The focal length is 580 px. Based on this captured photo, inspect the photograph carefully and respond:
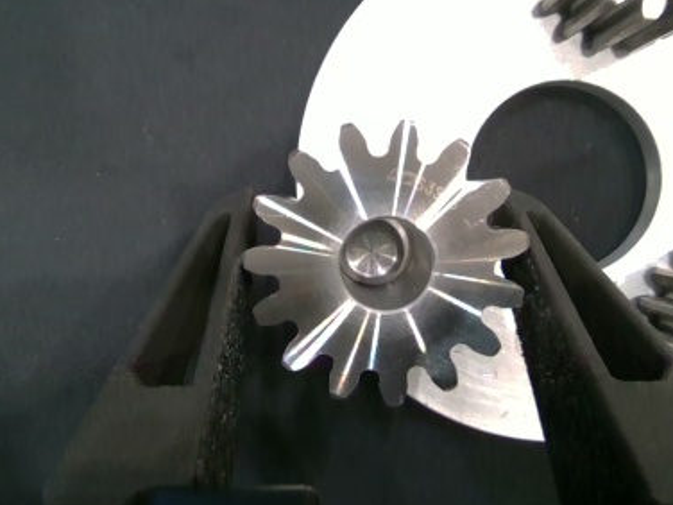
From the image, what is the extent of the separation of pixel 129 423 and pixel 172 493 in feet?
0.042

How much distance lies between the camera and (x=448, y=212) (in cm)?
10.1

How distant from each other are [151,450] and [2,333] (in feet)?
0.369

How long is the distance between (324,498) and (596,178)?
4.45 inches

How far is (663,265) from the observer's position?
0.490ft

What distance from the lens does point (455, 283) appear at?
100 mm

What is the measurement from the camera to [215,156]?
0.503 feet

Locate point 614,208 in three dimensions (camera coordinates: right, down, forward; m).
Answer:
(0.073, -0.012, 0.155)

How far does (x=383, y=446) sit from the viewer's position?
16.0 cm

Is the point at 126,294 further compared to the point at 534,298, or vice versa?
the point at 126,294

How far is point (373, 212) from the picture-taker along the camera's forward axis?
0.101m

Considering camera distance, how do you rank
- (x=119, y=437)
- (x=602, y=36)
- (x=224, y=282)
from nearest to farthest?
1. (x=119, y=437)
2. (x=224, y=282)
3. (x=602, y=36)

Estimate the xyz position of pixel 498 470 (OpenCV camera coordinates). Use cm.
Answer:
(4.4, 5.9, 16.1)

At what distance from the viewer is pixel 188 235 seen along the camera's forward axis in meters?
0.155

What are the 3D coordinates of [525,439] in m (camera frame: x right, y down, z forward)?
(0.051, 0.050, 0.159)

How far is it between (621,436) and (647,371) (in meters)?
0.017

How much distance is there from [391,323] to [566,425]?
0.031m

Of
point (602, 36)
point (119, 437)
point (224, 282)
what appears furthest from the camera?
point (602, 36)

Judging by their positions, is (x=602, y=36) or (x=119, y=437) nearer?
(x=119, y=437)

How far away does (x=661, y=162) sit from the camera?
149mm

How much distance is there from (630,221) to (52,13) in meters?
0.163

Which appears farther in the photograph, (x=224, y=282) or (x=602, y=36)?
(x=602, y=36)

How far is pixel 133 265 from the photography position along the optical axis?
15.6 centimetres
